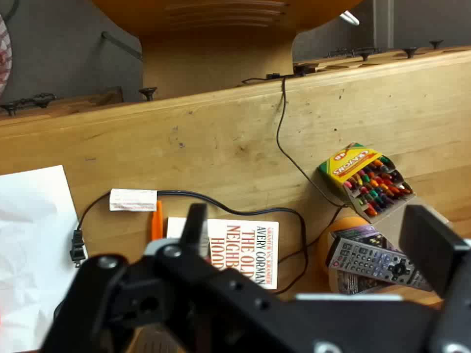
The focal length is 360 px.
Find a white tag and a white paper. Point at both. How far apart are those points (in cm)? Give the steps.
White tag: pixel (127, 200), depth ≈ 52.0 cm
White paper: pixel (0, 221), depth ≈ 51.3 cm
Difference in the image plane ≈ 18.0 cm
Depth difference = 52.0 - 51.3 = 0.7 cm
Total distance = √(difference in the image plane² + depth difference²) = √(18.0² + 0.7²) = 18.0 cm
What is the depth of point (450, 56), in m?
0.567
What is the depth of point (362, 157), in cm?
53.3
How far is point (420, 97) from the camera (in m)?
0.578
